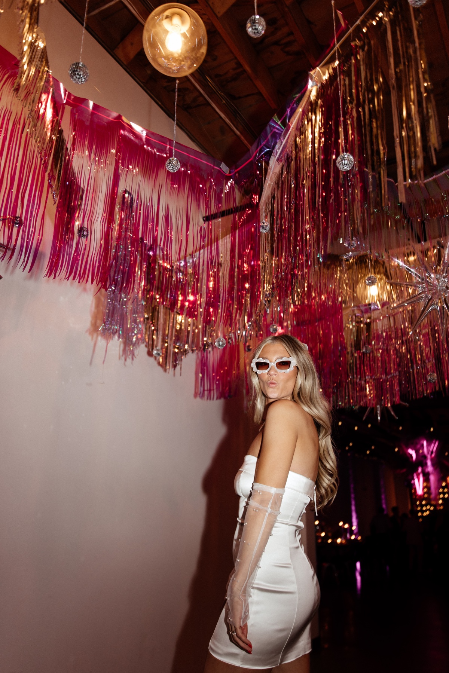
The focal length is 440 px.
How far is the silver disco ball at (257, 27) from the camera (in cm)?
117.5
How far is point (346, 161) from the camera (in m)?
1.347
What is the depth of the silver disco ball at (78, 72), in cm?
126.1
